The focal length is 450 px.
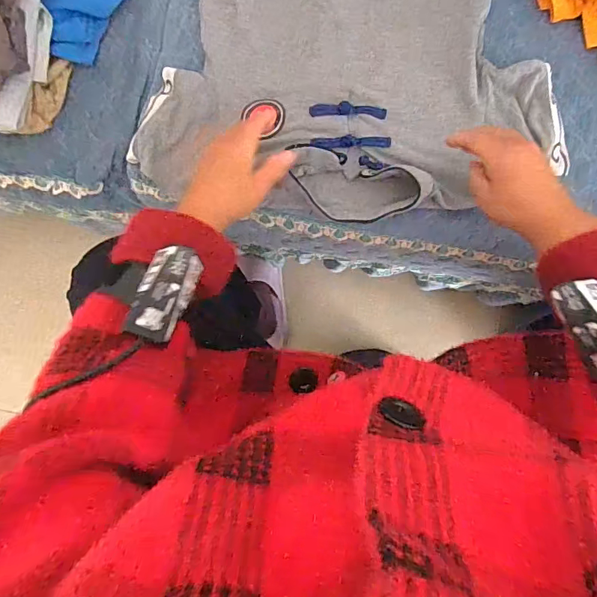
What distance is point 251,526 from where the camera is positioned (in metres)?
0.23

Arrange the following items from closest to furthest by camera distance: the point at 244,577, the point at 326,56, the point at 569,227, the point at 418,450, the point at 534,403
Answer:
the point at 244,577 < the point at 418,450 < the point at 569,227 < the point at 534,403 < the point at 326,56

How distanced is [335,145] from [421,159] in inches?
3.80

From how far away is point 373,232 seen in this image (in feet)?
1.67

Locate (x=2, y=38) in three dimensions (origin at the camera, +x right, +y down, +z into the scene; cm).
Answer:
(-30.1, -26.9, 44.9)

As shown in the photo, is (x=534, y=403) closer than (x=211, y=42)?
Yes

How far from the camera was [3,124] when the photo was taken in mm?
472

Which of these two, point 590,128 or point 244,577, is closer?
point 244,577

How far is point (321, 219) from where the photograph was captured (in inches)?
20.14

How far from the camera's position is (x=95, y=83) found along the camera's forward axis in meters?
0.53

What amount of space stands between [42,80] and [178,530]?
0.52 metres

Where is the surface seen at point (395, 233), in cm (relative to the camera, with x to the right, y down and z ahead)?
(11.4, -7.8, 50.5)

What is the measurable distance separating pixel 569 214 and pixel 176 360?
33.2 cm

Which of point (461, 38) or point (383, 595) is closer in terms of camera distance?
point (383, 595)

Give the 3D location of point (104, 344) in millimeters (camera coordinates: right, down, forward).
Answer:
(-134, 30, 323)

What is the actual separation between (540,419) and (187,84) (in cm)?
51.5

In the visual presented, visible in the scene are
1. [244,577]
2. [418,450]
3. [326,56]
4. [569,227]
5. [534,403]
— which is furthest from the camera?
[326,56]

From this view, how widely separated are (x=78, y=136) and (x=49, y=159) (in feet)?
0.15

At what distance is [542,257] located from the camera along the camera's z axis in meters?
0.36

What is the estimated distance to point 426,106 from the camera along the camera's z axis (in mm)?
487

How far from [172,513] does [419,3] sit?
1.855 ft

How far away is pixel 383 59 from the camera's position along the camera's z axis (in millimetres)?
496

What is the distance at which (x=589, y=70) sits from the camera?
0.48 meters
